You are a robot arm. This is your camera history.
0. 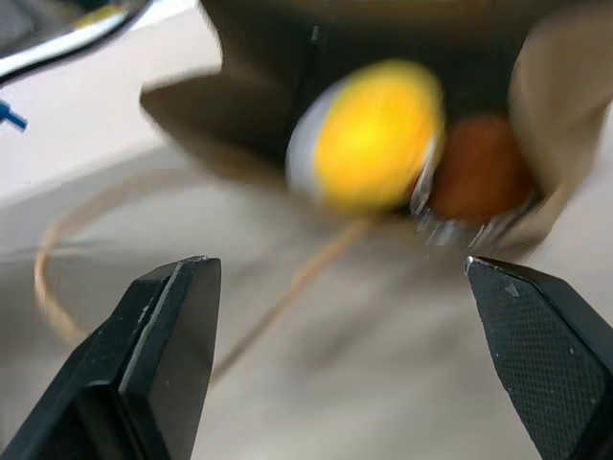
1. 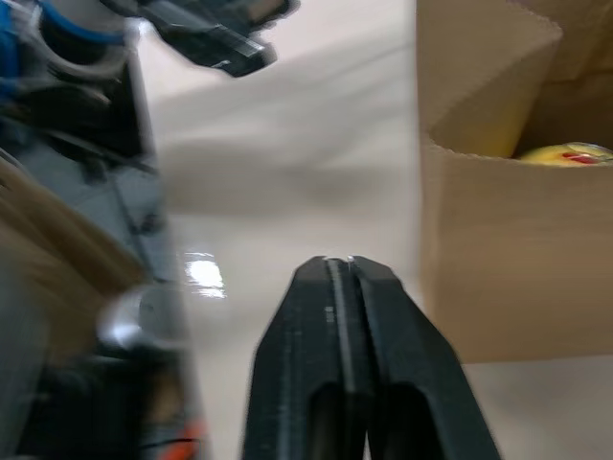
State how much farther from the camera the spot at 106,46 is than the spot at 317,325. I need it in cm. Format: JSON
{"answer_cm": 20.9}
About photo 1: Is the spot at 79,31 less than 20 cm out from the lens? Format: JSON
{"answer": false}
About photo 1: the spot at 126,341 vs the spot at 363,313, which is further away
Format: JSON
{"answer": "spot at 126,341"}
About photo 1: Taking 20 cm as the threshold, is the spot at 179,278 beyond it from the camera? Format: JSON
{"answer": true}
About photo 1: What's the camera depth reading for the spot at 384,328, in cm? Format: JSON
{"answer_cm": 6.3}
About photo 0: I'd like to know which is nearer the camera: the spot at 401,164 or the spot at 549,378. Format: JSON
{"answer": "spot at 549,378"}
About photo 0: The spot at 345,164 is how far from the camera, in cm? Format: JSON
{"answer_cm": 15.9}
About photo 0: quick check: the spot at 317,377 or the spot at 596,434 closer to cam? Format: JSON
{"answer": "spot at 596,434"}
